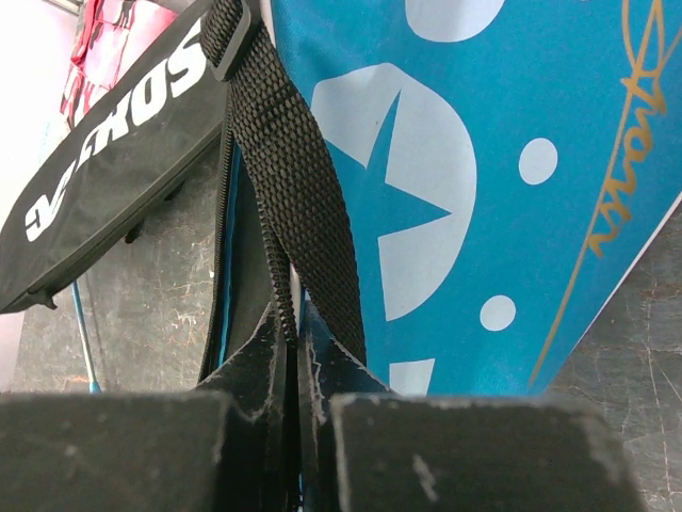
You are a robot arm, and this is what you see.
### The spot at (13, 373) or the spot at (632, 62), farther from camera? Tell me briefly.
the spot at (13, 373)

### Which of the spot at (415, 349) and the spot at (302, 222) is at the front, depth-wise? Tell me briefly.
The spot at (302, 222).

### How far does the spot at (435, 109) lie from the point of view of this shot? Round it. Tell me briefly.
Roughly 24 centimetres.

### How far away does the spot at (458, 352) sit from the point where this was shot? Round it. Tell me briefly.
25 centimetres from the camera.

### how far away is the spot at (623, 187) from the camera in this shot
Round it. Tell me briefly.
Close to 23 centimetres.

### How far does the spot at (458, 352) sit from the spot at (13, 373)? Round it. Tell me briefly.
About 88 centimetres, straight-line.

